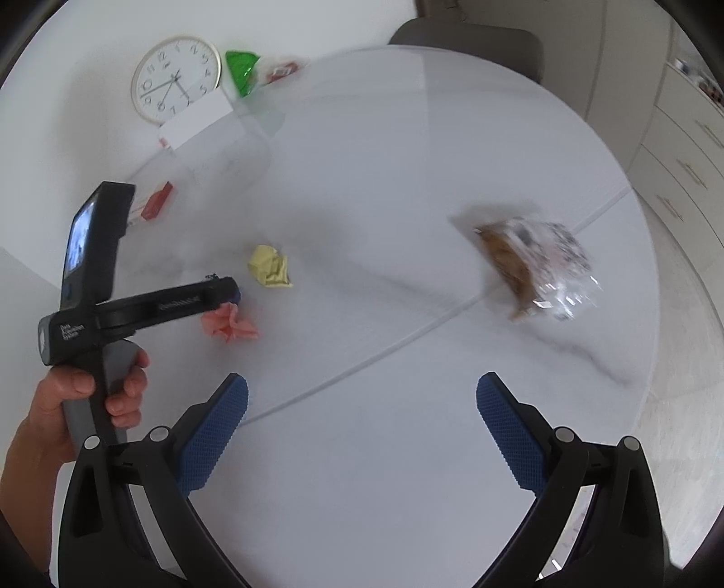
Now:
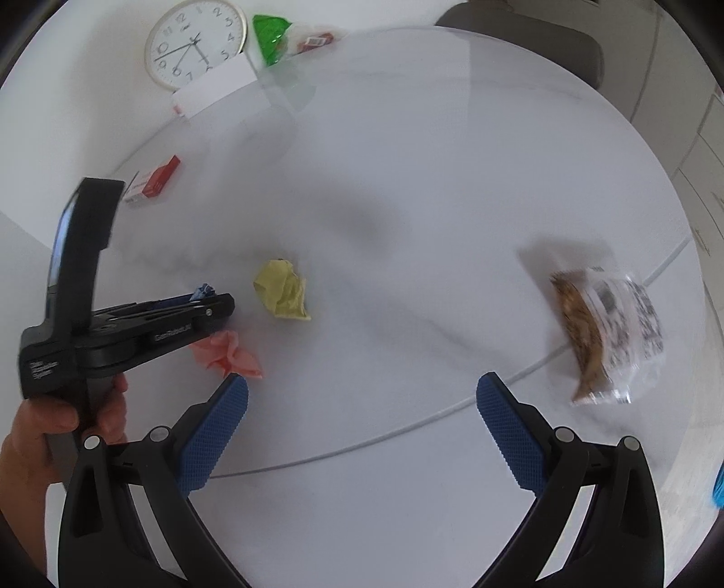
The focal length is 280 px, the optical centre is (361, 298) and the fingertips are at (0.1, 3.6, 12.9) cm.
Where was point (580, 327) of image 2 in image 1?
[508, 263]
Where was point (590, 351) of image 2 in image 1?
[522, 282]
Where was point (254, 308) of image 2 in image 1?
[249, 283]
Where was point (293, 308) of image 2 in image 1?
[279, 279]
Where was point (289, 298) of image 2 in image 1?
[275, 273]
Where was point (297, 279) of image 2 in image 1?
[281, 258]
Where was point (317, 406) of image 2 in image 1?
[303, 351]
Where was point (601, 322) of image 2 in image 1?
[523, 255]
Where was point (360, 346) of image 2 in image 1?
[332, 300]
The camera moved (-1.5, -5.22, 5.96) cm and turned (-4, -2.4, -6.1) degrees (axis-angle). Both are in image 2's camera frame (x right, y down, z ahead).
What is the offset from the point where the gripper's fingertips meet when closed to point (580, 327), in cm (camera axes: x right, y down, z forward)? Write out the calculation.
Match in image 1: (508, 263)
Lens distortion: too large to triangulate
Depth ≈ 15.3 cm
Right of the camera ≈ 15.7 cm
Down from the camera ≈ 2.1 cm
From the fingertips = (right, down, depth) - fingertips = (15.7, 2.1, 15.3) - (0.1, 3.6, 12.9) = (15.6, -1.5, 2.4) cm
Between the fingers? no
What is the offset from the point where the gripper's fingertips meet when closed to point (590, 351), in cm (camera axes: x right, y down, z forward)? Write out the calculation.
Match in image 1: (522, 282)
Lens distortion: too large to triangulate
Depth ≈ 14.5 cm
Right of the camera ≈ 16.2 cm
Down from the camera ≈ 3.8 cm
From the fingertips = (right, down, depth) - fingertips = (16.2, 3.8, 14.5) - (0.1, 3.6, 12.9) = (16.1, 0.2, 1.6) cm
Between the fingers? no
